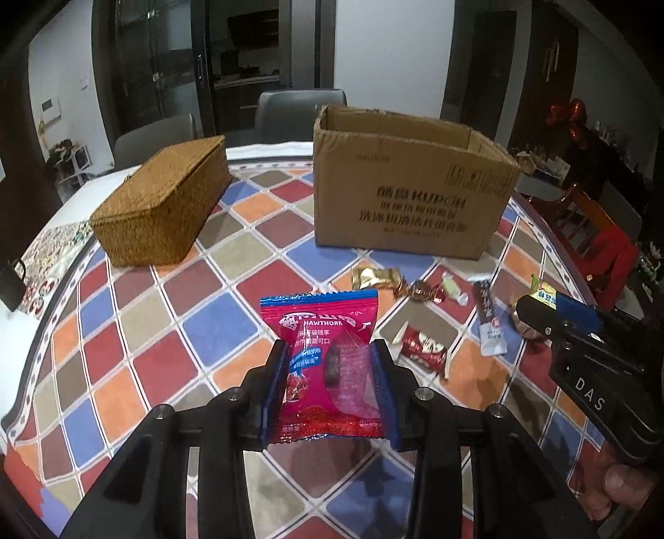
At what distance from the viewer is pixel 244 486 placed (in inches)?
1.77

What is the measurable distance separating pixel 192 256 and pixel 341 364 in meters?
0.299

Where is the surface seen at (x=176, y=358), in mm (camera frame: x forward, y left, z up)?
(218, 155, -78)

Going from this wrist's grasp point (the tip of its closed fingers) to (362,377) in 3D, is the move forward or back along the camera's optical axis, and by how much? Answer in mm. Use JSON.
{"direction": "back", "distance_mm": 35}

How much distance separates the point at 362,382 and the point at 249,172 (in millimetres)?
505

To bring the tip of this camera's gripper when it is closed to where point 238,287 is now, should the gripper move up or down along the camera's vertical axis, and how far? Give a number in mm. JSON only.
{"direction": "up", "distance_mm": 29}

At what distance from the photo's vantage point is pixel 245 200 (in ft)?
1.326

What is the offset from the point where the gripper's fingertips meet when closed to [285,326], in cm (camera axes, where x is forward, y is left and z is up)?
(-1.6, 2.0, 1.4)

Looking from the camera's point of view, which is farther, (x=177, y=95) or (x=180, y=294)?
(x=177, y=95)

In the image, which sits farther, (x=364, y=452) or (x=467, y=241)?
(x=467, y=241)

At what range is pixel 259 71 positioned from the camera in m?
2.403

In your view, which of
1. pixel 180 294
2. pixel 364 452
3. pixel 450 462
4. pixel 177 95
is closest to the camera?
pixel 450 462

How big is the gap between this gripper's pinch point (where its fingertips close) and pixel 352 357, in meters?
0.033

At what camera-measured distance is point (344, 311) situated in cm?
11.8

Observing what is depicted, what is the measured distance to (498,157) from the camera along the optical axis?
0.810 ft

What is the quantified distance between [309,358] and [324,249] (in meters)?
0.240

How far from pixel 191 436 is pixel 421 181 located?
0.885ft

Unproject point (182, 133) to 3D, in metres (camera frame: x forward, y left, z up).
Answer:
(0.633, 0.481, 0.490)

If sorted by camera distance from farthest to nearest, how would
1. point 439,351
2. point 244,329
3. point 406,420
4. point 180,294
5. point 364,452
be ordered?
point 180,294
point 244,329
point 439,351
point 364,452
point 406,420

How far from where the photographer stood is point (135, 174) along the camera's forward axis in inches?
12.47

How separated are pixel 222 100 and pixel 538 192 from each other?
3.749m

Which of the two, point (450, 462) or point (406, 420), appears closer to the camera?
point (450, 462)

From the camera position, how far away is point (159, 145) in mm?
630

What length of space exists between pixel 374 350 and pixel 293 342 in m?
0.036

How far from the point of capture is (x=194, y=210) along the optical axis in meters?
0.325

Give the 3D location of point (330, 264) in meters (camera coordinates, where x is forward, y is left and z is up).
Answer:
(0.307, -0.002, 0.022)

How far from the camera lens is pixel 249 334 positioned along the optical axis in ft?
0.795
